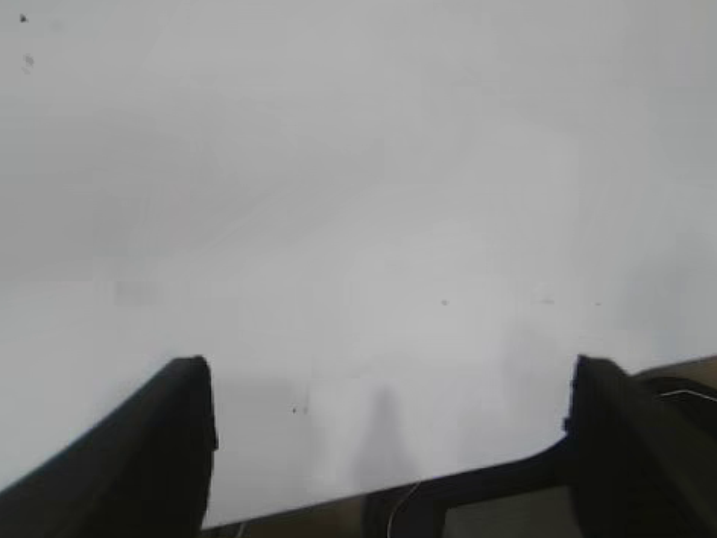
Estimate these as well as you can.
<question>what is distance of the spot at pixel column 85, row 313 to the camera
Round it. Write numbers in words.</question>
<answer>Thirty-one centimetres</answer>
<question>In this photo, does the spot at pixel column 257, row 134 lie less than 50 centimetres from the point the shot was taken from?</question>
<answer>Yes</answer>
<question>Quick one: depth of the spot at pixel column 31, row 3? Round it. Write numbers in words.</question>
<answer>Thirty-three centimetres</answer>
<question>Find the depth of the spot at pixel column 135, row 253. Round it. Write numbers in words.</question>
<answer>Thirty-one centimetres</answer>
